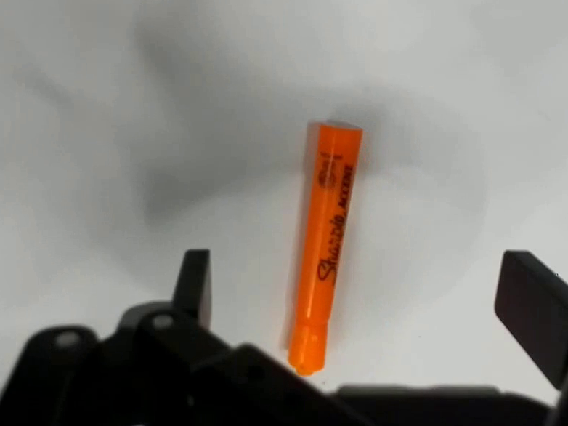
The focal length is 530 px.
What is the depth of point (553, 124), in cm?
23.7
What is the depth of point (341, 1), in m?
0.21
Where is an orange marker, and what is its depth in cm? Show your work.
Location: (340, 136)
Endpoints: (304, 247), (341, 252)
Apparent size = sqrt((341 - 304)^2 + (252 - 247)^2) = 37 px
Actual size: about 1.5 cm
Distance from the camera = focal length * actual size / apparent size = 530 * 1.5 / 37 = 21.5 cm
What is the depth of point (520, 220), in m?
0.25
